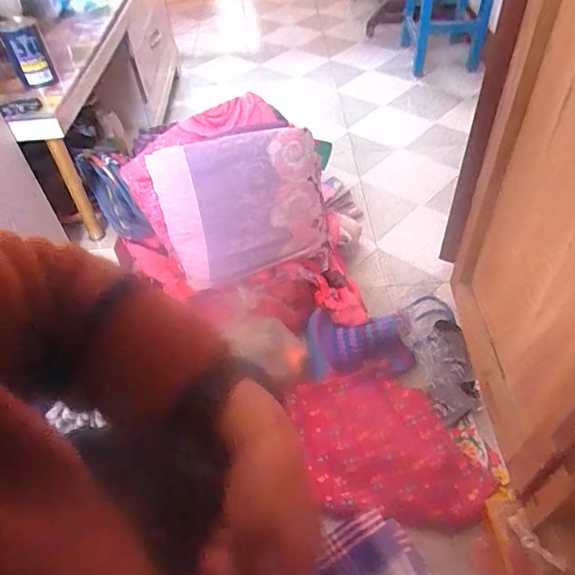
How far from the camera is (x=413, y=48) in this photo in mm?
1869

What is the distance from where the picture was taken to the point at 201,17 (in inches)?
90.15

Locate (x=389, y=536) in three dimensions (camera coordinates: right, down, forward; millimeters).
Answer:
(158, 386, 700)

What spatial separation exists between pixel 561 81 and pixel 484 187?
0.210m

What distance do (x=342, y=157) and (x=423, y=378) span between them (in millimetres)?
854

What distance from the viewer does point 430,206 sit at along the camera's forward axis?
52.24 inches

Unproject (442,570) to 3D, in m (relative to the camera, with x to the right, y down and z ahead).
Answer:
(0.237, 0.432, 0.687)

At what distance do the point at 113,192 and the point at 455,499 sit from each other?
0.979m

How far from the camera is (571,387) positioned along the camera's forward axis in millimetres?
467

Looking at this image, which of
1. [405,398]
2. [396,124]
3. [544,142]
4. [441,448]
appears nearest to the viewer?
[544,142]

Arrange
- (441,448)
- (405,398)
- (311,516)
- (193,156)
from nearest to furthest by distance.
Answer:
(311,516), (441,448), (405,398), (193,156)

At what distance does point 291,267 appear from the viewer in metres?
1.046

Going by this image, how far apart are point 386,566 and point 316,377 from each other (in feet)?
1.136

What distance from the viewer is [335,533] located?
0.723 m

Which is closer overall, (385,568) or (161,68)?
(385,568)

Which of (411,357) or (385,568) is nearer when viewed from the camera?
(385,568)

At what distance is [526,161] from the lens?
60.5 centimetres

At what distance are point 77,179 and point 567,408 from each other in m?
1.025

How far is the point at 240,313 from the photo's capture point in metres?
1.009

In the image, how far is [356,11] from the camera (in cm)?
247.5

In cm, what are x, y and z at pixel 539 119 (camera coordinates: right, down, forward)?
(29.5, -19.5, 56.7)

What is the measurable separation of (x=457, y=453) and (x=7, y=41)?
1.096 metres

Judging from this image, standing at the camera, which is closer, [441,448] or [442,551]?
[442,551]
